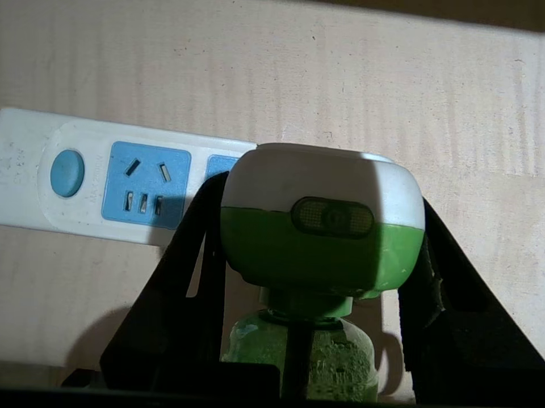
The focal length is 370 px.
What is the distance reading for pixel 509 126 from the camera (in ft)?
0.644

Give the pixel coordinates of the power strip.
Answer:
(20, 170)

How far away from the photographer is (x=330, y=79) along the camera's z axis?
0.191 m

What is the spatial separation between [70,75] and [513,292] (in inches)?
10.15

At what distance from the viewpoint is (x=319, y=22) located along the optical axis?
0.190 meters

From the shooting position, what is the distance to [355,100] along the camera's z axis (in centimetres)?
19.2

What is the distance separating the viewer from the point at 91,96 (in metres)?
0.183

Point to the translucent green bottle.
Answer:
[305, 351]

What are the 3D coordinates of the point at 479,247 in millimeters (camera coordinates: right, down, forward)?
(112, 24, 195)

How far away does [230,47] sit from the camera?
0.187 m

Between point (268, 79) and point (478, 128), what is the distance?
11.6 centimetres

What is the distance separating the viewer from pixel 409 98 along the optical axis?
7.63 inches

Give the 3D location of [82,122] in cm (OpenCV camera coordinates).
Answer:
(-9.1, -3.9, 17.6)

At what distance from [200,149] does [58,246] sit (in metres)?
0.087

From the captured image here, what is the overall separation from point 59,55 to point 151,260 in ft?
0.369

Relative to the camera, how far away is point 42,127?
176mm
